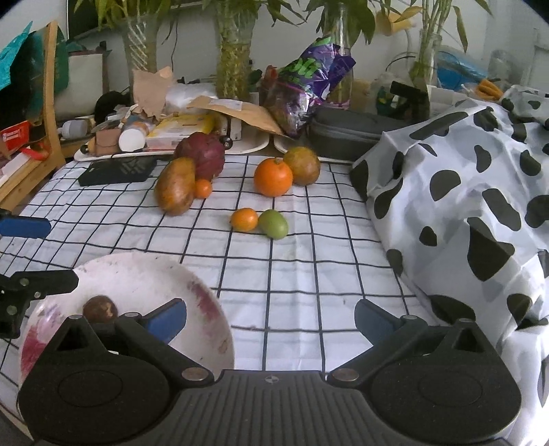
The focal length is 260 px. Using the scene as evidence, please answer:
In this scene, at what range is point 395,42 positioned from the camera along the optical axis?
72.4cm

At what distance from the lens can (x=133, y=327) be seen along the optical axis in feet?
0.25

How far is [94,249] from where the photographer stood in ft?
0.85

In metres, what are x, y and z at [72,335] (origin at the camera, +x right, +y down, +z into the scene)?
(-0.068, 0.033, 0.063)

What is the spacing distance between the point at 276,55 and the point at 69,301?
40.24 inches

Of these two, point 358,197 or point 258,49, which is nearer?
point 358,197

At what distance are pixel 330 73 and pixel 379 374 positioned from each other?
0.49 metres

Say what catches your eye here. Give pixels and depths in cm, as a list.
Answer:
- small tangerine [244, 220]: 28.3 cm
- purple bag [309, 82]: 39.9 cm
- white flowered plate [144, 274]: 21.9 cm
- checked cloth [309, 268]: 25.9 cm
- green fruit [273, 223]: 28.0 cm
- black case [343, 130]: 36.7 cm

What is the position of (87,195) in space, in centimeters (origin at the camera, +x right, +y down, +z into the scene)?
(-30.4, -7.2, 33.9)

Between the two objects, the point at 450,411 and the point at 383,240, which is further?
the point at 383,240

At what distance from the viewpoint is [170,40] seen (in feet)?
2.54

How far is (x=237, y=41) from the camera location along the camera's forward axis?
40.4cm

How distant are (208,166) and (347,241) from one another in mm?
204

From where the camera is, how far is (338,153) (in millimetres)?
388

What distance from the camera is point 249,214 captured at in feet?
0.93

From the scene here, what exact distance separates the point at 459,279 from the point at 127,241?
1.193ft

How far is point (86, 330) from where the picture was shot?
6.5 centimetres

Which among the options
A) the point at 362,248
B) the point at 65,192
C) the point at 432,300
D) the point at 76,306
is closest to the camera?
the point at 76,306
